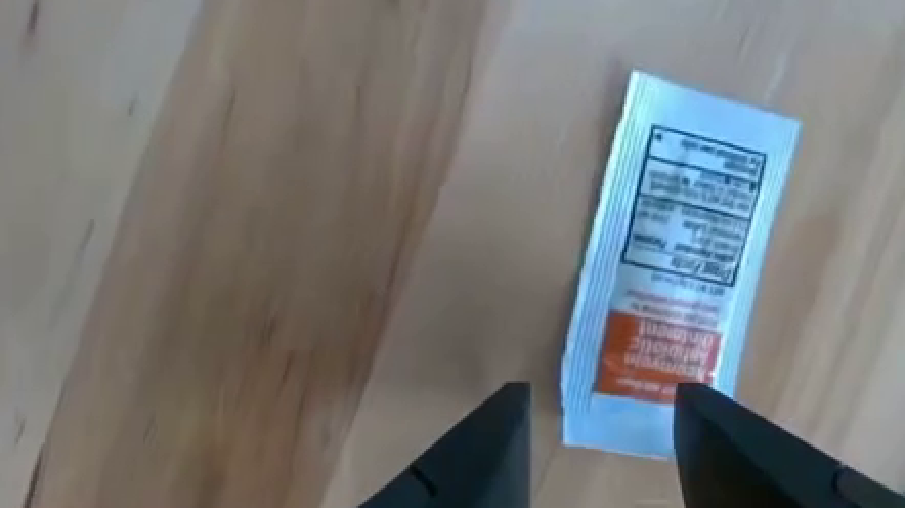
**Question:** Give an estimate of the overall length of the white packet seen at column 697, row 168. Round it.
**Answer:** Looks like 3 in.

**Question:** please estimate depth for the white packet seen at column 697, row 168
Round it.
**Answer:** The camera is 5 in from the white packet seen at column 697, row 168.

**Question:** Could you tell me whether the white packet seen at column 697, row 168 would fit into a gap 3 in wide? (yes/no)
**Answer:** yes

